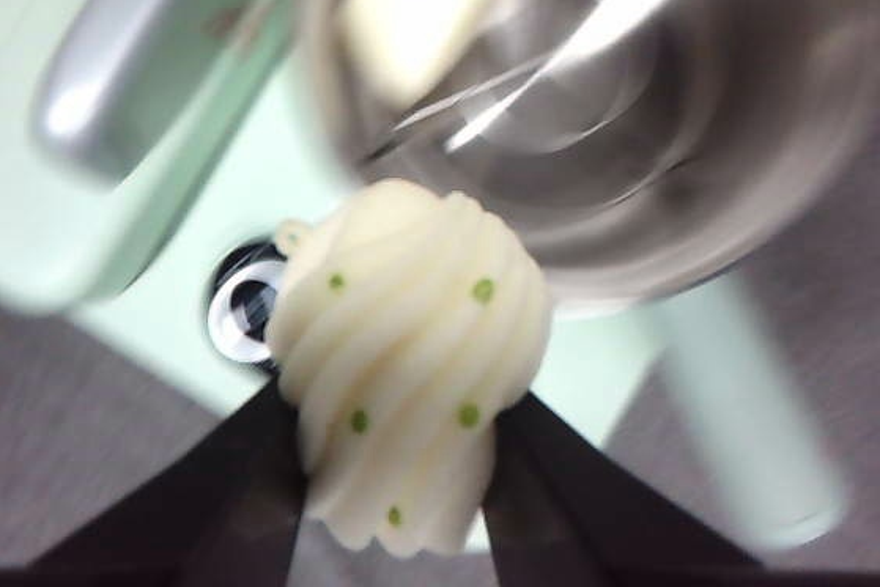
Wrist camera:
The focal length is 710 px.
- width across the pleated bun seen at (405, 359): 1.6 inches.
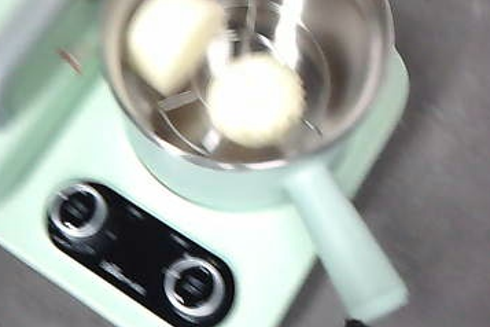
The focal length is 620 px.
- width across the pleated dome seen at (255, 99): 2.3 inches.
